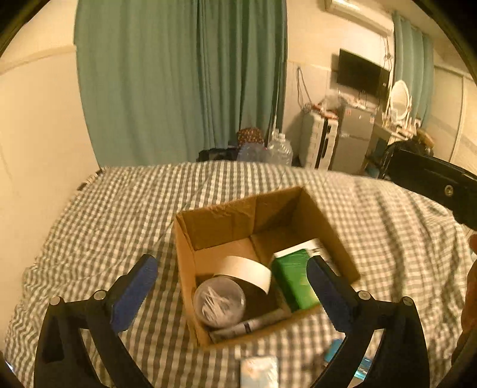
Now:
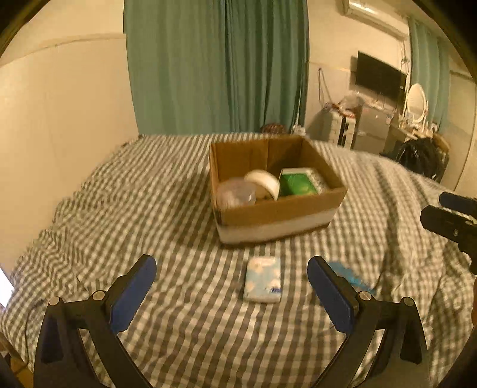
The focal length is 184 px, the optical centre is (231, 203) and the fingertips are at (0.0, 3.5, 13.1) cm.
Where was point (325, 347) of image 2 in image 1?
out of view
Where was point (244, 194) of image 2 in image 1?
[229, 301]
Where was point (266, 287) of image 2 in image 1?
out of view
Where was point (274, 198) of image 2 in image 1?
[265, 294]
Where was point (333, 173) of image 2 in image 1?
[343, 250]
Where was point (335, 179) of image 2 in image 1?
[346, 259]
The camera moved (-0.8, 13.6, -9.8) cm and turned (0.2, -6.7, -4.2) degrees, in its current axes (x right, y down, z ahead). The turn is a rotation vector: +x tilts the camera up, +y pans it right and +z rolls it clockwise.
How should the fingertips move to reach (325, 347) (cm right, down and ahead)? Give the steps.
In image 1: out of view, so can't triangulate
Depth by eye ~ 15.4 cm
Right of the camera ~ 11.7 cm
Down from the camera ~ 17.9 cm
From the fingertips = (right, down, depth) - fingertips = (11.7, 17.9, 15.4) - (0.0, 3.5, 13.1) = (11.7, 14.4, 2.3) cm
Would closing now pinch that exact spot? no
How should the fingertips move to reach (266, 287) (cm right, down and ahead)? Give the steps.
In image 1: out of view, so can't triangulate
Depth by eye ~ 23.7 cm
Right of the camera ~ 4.9 cm
Down from the camera ~ 11.7 cm
From the fingertips = (right, down, depth) - fingertips = (4.9, 11.7, 23.7) - (0.0, 3.5, 13.1) = (4.9, 8.2, 10.6) cm
Would closing now pinch that exact spot? no
